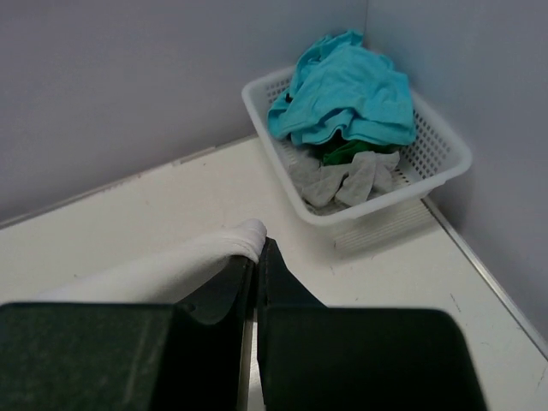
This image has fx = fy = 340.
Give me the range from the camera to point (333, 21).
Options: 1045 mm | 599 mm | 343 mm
599 mm
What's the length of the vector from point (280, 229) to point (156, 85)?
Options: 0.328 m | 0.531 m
0.328 m
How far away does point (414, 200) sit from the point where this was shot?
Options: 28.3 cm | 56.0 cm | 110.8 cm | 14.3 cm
56.0 cm
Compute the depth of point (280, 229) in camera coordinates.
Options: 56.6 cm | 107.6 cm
56.6 cm
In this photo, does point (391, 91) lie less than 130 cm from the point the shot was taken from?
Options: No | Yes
Yes
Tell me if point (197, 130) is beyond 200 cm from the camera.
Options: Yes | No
No
